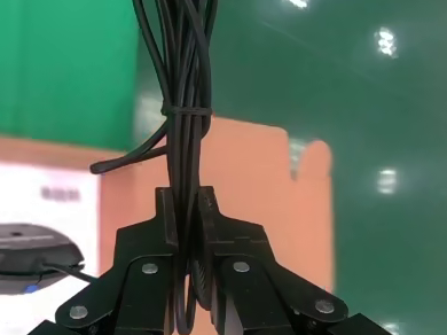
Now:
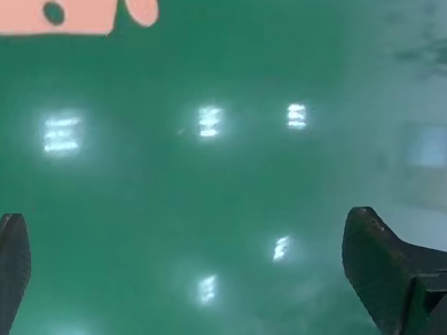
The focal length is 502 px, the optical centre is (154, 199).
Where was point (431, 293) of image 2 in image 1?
on the gripper
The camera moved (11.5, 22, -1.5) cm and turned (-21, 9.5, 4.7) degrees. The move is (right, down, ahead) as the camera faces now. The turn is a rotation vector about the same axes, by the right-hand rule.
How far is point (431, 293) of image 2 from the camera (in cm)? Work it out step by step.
Same point in image 1: it moves with the camera, so can't triangulate
Depth by eye ≈ 10.8 cm
